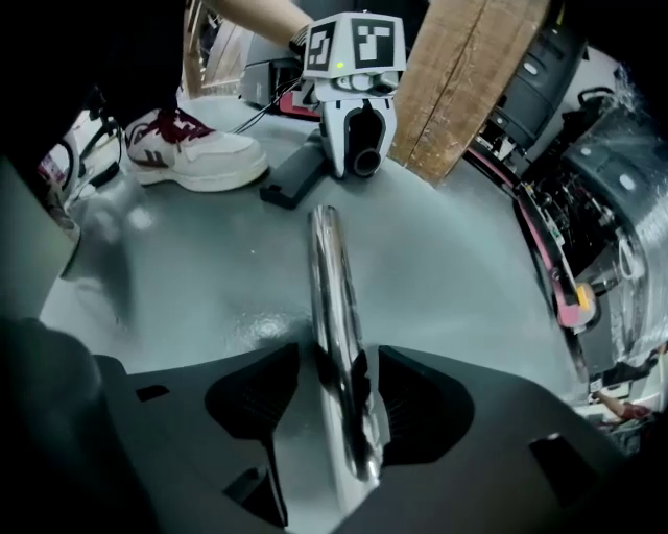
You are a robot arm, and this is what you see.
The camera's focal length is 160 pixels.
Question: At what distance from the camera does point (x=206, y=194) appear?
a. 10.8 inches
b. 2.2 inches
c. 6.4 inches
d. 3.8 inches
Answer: c.

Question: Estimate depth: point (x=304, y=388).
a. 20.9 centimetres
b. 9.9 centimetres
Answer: b.

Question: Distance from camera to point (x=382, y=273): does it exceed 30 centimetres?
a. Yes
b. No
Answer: b.

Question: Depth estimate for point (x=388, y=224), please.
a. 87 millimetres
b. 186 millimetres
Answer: b.

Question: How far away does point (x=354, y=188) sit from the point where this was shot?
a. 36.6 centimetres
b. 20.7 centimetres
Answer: b.

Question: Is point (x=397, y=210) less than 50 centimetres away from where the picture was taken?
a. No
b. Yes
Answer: b.

